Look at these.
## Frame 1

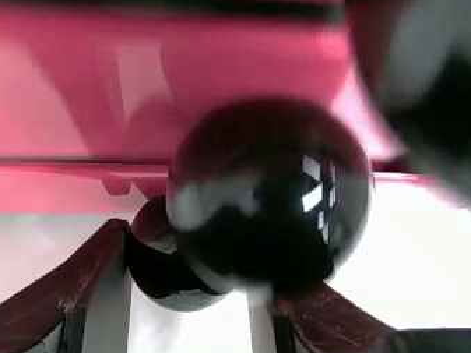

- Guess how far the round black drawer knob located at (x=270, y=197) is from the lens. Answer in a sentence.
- The round black drawer knob located at (x=270, y=197) has a depth from the camera of 3.4 inches.
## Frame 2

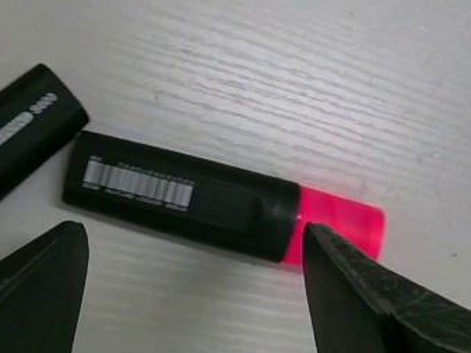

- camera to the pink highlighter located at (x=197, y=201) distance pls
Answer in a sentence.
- The pink highlighter located at (x=197, y=201) sits 6.7 inches from the camera.
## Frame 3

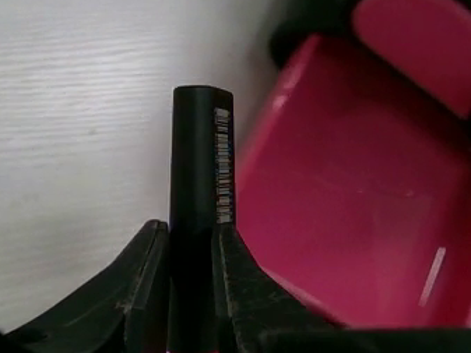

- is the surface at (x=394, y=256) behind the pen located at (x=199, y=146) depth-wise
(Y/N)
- Y
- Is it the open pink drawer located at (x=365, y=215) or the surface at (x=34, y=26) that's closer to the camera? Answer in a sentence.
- Comparing the open pink drawer located at (x=365, y=215) and the surface at (x=34, y=26), the smaller distance from the camera belongs to the surface at (x=34, y=26).
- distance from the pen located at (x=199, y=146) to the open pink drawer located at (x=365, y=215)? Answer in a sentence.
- The 3D distance between the pen located at (x=199, y=146) and the open pink drawer located at (x=365, y=215) comes to 8.2 inches.
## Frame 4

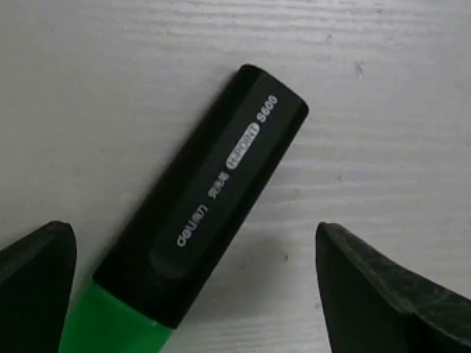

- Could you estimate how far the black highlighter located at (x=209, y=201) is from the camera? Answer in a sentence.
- Seen from the camera, the black highlighter located at (x=209, y=201) lies at a depth of 5.8 inches.
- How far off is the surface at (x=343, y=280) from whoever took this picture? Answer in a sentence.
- The surface at (x=343, y=280) lies at roughly 4.9 inches from the camera.
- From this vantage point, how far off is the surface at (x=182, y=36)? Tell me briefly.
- The surface at (x=182, y=36) is at a depth of 6.0 inches.
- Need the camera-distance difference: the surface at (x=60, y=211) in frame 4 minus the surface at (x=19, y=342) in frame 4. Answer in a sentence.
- Measured from the camera, the surface at (x=60, y=211) in frame 4 sits behind the surface at (x=19, y=342) in frame 4 by 1.5 inches.
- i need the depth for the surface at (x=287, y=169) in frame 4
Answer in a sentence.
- The z-distance from the camera to the surface at (x=287, y=169) in frame 4 is 6.4 inches.
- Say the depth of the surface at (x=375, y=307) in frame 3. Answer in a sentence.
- Along the camera's viewing axis, the surface at (x=375, y=307) in frame 3 is 12.8 inches out.
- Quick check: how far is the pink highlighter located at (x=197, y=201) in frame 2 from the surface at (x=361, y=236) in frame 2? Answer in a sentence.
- From the pink highlighter located at (x=197, y=201) in frame 2 to the surface at (x=361, y=236) in frame 2 it is 2.2 inches.
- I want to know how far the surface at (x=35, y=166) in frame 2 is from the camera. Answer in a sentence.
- Seen from the camera, the surface at (x=35, y=166) in frame 2 lies at a depth of 6.5 inches.
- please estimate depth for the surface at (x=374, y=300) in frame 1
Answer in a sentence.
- The range from the camera to the surface at (x=374, y=300) in frame 1 is 7.2 inches.
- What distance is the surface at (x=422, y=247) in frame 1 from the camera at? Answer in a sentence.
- The distance from the camera to the surface at (x=422, y=247) in frame 1 is 7.5 inches.
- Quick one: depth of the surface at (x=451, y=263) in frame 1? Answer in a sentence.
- The surface at (x=451, y=263) in frame 1 sits 7.6 inches from the camera.
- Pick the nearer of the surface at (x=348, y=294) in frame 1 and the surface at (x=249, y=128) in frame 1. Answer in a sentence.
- In the depth comparison of the surface at (x=348, y=294) in frame 1 and the surface at (x=249, y=128) in frame 1, the closer one is the surface at (x=249, y=128) in frame 1.
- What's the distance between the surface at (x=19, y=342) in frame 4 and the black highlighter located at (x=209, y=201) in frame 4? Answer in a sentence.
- The 3D distance between the surface at (x=19, y=342) in frame 4 and the black highlighter located at (x=209, y=201) in frame 4 comes to 2.3 inches.
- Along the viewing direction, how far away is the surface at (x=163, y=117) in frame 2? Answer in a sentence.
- The distance between the lens and the surface at (x=163, y=117) in frame 2 is 7.1 inches.
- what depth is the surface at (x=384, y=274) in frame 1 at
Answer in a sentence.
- As far as I can tell, the surface at (x=384, y=274) in frame 1 is 7.3 inches from the camera.
